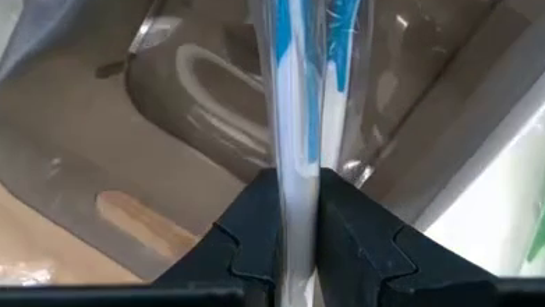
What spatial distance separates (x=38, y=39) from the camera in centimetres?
13.4

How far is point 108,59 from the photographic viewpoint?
0.20 m

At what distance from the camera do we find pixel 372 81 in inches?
7.65

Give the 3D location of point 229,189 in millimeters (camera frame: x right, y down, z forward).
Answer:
(-21, 17, 224)

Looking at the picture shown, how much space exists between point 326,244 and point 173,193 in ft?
0.50

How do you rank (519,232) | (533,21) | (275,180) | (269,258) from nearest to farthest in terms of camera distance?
(269,258)
(275,180)
(533,21)
(519,232)

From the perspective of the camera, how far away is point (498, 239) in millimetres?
212

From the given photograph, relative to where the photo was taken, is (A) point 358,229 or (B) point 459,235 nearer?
(A) point 358,229

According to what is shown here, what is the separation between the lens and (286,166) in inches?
3.61

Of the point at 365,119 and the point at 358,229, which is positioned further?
the point at 365,119

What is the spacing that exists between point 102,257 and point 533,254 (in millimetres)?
212

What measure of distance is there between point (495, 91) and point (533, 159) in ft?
0.12

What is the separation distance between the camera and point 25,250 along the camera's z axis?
0.25 meters

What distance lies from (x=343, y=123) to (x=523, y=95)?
0.233ft

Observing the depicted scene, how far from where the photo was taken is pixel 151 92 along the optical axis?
0.21 metres

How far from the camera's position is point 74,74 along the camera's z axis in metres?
0.21

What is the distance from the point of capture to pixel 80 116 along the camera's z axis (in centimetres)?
22.0

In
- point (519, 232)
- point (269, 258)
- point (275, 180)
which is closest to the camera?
point (269, 258)

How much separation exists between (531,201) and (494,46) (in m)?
0.07

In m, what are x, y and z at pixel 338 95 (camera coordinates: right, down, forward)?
(0.026, -0.024, 0.183)

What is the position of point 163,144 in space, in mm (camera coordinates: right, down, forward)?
(-53, -5, 220)

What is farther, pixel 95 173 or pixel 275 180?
pixel 95 173
